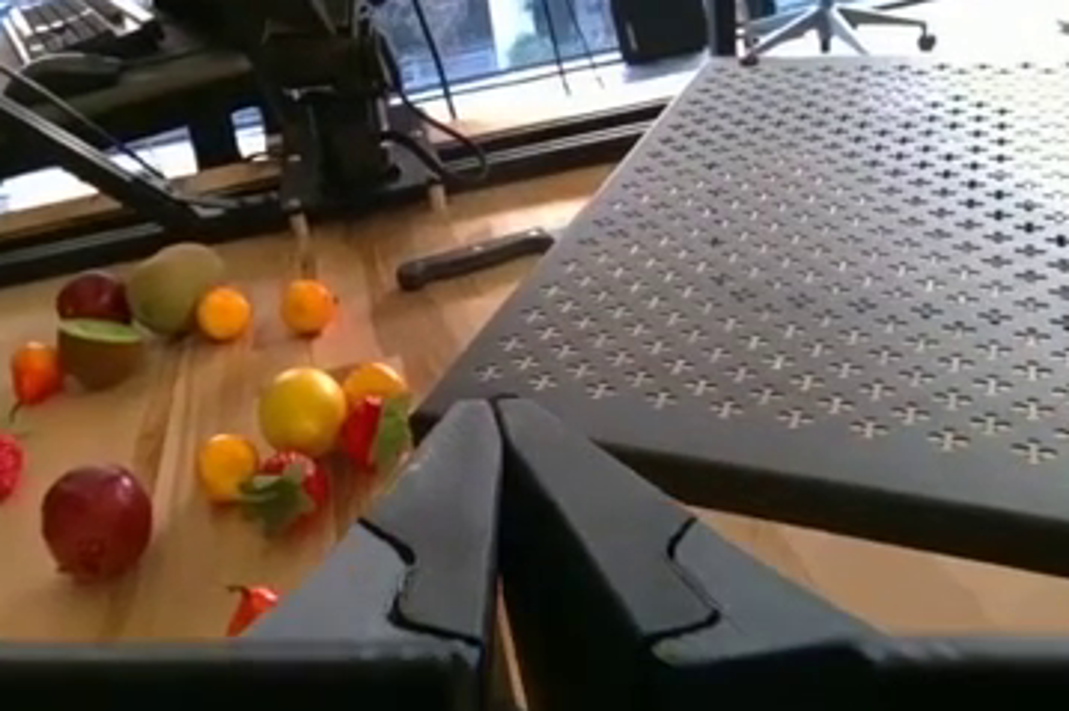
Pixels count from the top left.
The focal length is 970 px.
the fruit at (93, 510) how wide
I need it in cm. Roughly is fine. Format: JSON
Answer: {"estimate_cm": 4}
Before I do anything, I need to know how wide the red strawberry at (287, 492) is. I need it in cm. Roughly is fine. Format: JSON
Answer: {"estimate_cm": 3}
Measure the red strawberry at (287, 492) to the fruit at (93, 510), straight line. I need it in cm. Roughly is fine. Format: JSON
Answer: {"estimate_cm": 8}
